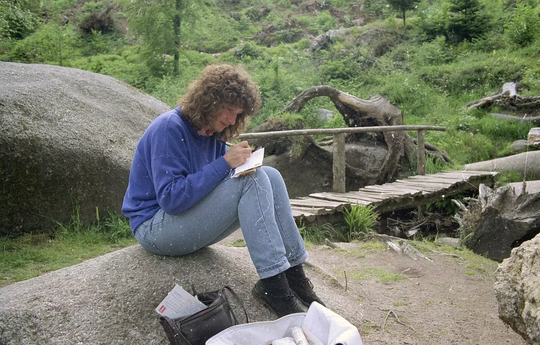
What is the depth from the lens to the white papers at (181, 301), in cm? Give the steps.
Opposite edges: (176, 284), (205, 308)
True size across the line of sight ≈ 19.6 cm
Size in pixels = sqrt((205 - 176)^2 + (308 - 284)^2) = 38 px
Focal length ≈ 480 px
Distance = focal length * true size / size in pixels = 480 * 19.6 / 38 = 247.6 cm
